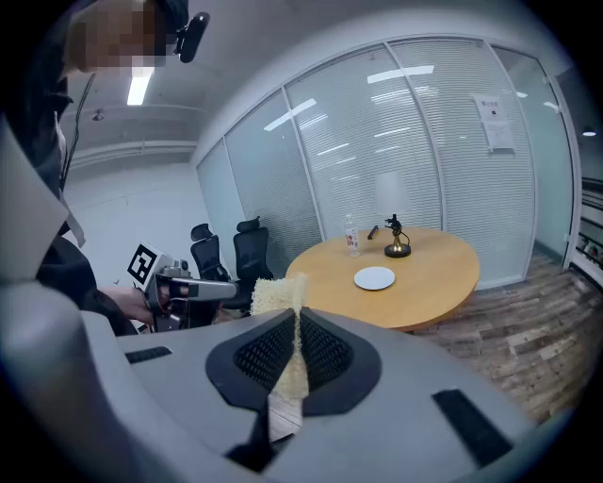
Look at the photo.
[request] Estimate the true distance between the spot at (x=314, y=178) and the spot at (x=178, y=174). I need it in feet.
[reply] 8.4
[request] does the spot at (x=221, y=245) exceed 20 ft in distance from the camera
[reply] no
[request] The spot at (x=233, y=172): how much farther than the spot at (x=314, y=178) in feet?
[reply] 1.5
